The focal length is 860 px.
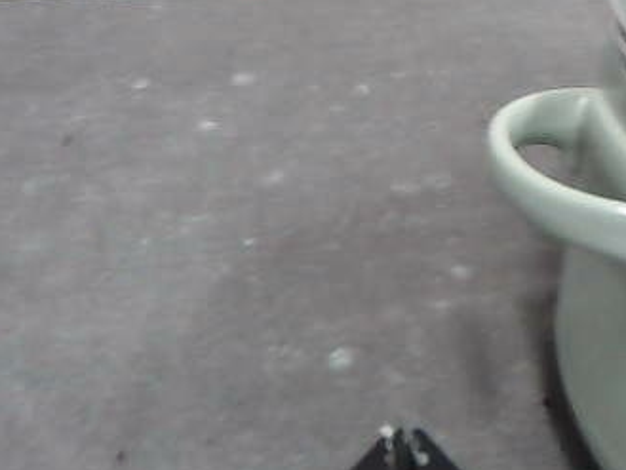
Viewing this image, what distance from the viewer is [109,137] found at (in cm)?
50.8

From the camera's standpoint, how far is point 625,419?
218 millimetres

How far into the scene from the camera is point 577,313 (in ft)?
0.78

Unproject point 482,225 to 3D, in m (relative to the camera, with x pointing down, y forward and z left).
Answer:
(-0.005, 0.397, -0.079)

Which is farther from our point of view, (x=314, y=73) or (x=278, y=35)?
(x=278, y=35)

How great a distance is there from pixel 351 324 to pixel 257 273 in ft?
0.19

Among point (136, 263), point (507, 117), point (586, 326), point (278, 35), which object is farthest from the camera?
point (278, 35)

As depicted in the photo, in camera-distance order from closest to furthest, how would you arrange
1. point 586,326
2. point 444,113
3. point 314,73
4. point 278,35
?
point 586,326
point 444,113
point 314,73
point 278,35

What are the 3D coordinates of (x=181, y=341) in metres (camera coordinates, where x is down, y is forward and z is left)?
(0.042, 0.343, 0.051)

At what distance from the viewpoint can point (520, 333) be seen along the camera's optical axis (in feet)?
1.08

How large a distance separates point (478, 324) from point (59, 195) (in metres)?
0.23

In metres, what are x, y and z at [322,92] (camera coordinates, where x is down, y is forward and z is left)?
(-0.089, 0.548, -0.006)

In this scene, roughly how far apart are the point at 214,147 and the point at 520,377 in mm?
246

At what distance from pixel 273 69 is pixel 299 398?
1.060ft

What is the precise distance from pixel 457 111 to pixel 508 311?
7.71 inches

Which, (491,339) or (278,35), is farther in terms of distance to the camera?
(278,35)

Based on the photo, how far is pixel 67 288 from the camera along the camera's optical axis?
1.247 ft

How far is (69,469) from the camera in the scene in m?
0.29

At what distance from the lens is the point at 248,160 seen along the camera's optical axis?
47.4 cm

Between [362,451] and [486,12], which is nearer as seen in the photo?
[362,451]

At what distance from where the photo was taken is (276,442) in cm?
29.1

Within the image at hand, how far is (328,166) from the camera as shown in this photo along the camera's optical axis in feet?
1.51

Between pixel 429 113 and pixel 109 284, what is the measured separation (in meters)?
0.22
